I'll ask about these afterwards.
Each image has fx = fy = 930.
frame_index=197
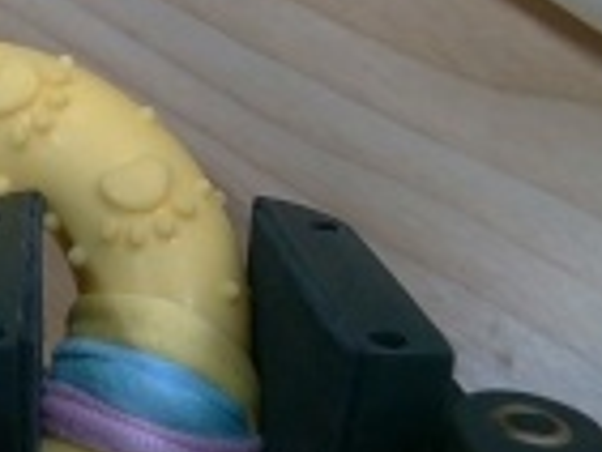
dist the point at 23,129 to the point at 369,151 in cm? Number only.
6.5
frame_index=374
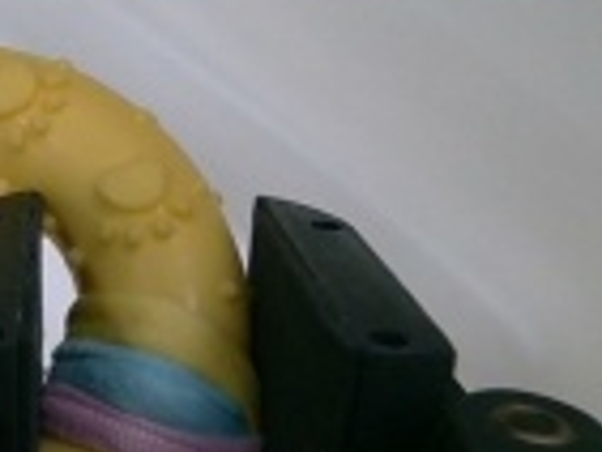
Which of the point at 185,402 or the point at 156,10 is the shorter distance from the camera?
point at 185,402
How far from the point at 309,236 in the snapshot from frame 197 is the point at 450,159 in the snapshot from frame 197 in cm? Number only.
5.8
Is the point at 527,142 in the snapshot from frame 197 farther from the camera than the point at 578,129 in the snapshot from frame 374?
no
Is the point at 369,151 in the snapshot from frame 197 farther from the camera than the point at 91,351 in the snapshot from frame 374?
yes
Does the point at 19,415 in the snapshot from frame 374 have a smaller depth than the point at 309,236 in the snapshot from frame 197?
yes
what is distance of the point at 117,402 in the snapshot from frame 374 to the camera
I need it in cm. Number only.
8.9
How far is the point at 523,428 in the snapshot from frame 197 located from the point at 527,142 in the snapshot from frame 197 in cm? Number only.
8.2
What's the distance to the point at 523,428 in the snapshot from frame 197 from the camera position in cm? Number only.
7.8
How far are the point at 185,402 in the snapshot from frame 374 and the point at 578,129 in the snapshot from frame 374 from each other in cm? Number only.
15.8
